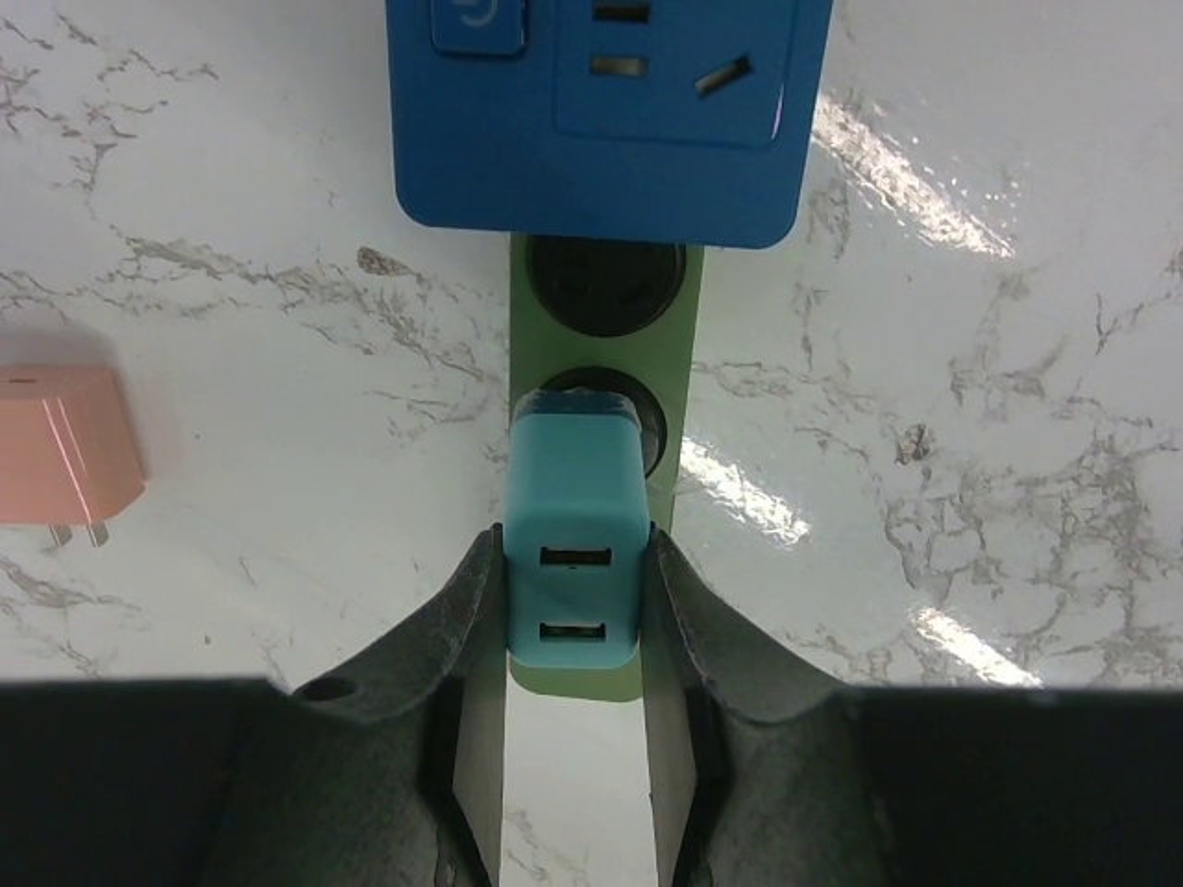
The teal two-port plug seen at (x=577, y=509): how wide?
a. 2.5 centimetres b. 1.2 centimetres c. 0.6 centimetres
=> a. 2.5 centimetres
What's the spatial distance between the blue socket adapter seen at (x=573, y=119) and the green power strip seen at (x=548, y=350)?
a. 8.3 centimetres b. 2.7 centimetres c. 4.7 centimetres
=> a. 8.3 centimetres
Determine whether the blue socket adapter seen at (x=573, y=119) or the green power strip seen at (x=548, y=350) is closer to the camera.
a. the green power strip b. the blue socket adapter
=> b. the blue socket adapter
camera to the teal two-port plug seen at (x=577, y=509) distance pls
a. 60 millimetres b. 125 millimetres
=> b. 125 millimetres
